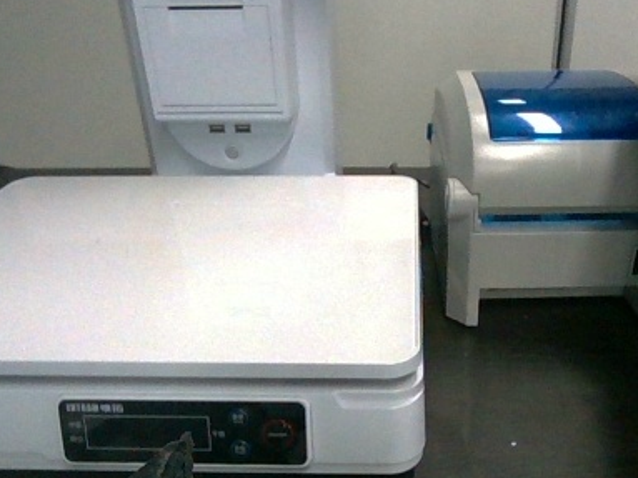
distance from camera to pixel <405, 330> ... 369 mm.
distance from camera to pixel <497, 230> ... 487 mm.
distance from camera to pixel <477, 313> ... 524 mm.
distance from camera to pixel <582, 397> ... 440 mm.
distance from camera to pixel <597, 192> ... 473 mm.
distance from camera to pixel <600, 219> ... 486 mm.
